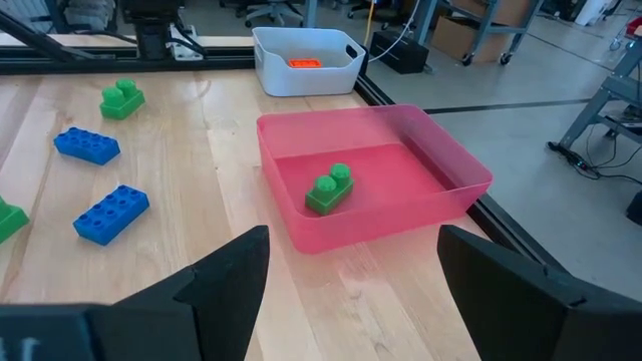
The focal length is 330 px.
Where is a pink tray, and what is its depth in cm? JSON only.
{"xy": [422, 179], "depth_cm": 45.5}
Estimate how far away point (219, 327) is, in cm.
6.9
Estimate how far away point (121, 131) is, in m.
0.443
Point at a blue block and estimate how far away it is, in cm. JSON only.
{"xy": [107, 217], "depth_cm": 31.0}
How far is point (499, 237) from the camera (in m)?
0.381
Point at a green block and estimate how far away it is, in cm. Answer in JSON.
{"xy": [331, 191], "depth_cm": 36.6}
